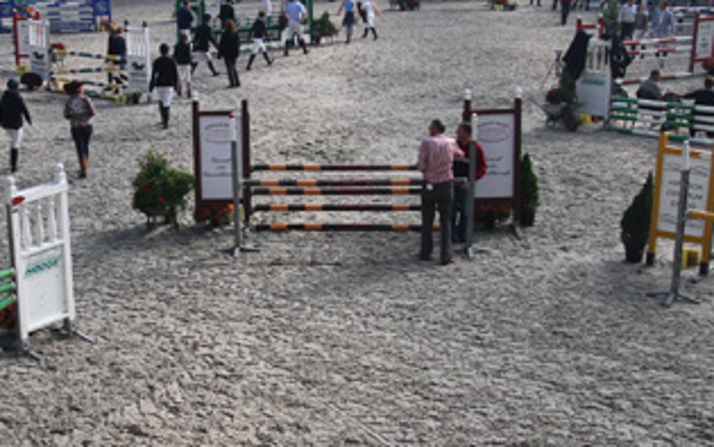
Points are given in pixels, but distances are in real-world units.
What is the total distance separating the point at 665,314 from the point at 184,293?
5181 mm

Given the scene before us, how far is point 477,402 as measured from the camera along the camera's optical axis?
29.8 feet

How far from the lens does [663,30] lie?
103ft

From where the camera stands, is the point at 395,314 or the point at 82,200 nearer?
the point at 395,314

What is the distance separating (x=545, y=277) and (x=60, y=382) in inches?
226

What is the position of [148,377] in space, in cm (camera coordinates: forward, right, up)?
(943, -192, -142)

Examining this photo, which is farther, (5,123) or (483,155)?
(5,123)

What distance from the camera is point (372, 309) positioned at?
11201 mm

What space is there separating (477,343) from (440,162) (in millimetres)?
3088

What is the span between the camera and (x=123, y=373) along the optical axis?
9.52 m

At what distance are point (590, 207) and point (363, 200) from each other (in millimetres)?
3224

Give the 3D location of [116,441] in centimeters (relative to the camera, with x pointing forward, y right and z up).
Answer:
(829, -195, -176)

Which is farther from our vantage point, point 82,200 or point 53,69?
point 53,69

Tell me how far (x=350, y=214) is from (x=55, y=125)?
855 centimetres

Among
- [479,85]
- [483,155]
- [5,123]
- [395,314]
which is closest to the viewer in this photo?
[395,314]

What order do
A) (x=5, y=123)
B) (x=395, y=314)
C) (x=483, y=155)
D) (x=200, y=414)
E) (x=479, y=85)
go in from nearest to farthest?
1. (x=200, y=414)
2. (x=395, y=314)
3. (x=483, y=155)
4. (x=5, y=123)
5. (x=479, y=85)

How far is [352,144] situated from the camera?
1848cm

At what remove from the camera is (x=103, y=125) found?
66.7ft

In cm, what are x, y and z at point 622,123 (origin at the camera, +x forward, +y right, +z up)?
(2055, 513, 195)

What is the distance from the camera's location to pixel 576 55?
21585 millimetres

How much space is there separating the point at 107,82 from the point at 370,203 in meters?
11.2

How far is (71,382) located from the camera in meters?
9.34

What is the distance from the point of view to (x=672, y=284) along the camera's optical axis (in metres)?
11.7
